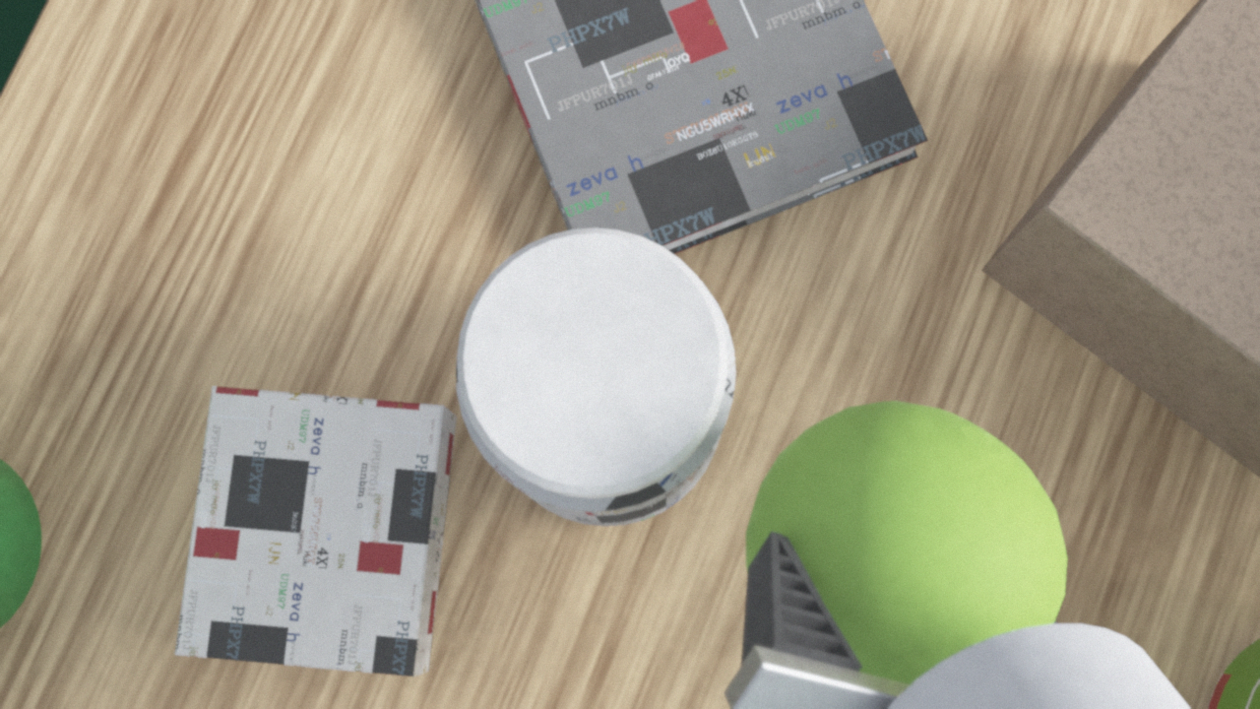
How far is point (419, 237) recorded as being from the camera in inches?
18.48

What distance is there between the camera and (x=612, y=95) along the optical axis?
0.46 metres

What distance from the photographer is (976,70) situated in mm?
475

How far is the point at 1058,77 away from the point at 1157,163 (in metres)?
0.10

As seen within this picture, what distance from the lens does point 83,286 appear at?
0.47 metres

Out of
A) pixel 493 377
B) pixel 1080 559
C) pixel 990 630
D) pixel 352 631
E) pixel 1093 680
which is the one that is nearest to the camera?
pixel 1093 680

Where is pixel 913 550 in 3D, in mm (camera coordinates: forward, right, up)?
(298, 61, -42)

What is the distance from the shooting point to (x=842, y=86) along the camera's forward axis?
456 millimetres

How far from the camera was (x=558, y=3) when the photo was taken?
18.22 inches

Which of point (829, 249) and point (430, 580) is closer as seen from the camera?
point (430, 580)

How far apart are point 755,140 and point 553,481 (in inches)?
6.32

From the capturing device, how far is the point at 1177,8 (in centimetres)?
47.7

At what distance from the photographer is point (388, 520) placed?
0.42 meters

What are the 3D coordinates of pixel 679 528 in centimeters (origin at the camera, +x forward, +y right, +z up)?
(45.1, 1.6, -5.7)

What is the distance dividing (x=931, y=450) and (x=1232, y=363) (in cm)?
13.0

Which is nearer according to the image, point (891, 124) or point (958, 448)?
point (958, 448)

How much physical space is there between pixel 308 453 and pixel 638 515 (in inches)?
4.13
